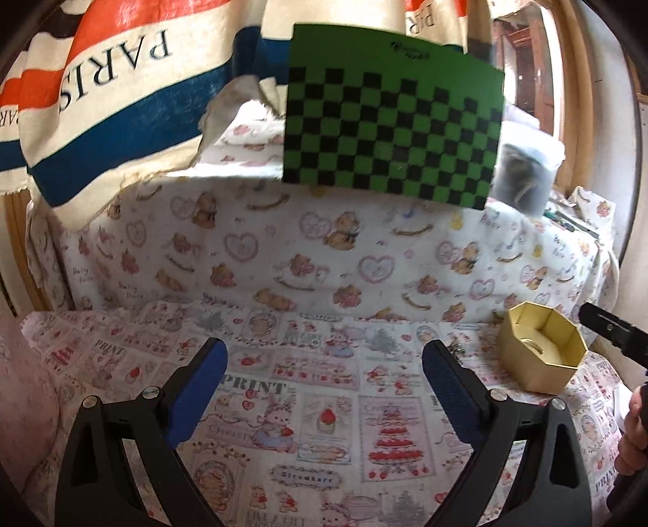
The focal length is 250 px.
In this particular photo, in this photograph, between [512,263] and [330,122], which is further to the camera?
[512,263]

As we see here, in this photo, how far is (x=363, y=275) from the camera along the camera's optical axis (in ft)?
0.793

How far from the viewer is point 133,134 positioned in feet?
0.496

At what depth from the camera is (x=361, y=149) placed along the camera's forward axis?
163 mm

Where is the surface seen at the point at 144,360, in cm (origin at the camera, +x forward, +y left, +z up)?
(17.9, 16.6, -8.5)

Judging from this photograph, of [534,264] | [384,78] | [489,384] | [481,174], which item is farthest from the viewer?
[534,264]

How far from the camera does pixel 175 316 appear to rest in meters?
0.236

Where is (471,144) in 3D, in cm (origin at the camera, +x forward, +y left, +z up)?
(15.1, -11.7, 9.8)

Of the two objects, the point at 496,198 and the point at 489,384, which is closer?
the point at 489,384

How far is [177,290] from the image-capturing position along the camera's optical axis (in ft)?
0.853

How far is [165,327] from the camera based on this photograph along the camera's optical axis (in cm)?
22.0

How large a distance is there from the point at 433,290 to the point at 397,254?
63 mm

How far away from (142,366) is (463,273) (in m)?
0.332

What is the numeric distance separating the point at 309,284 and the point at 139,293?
0.226 metres

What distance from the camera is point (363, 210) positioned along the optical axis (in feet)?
0.683

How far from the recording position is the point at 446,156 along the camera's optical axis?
15.9 centimetres

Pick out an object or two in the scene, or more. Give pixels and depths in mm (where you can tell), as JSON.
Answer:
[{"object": "green checkered box", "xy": [389, 129], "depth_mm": 153}, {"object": "gold octagonal box", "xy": [541, 356]}, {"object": "printed cloth", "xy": [324, 405], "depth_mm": 167}]

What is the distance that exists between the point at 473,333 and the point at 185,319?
1.068 feet
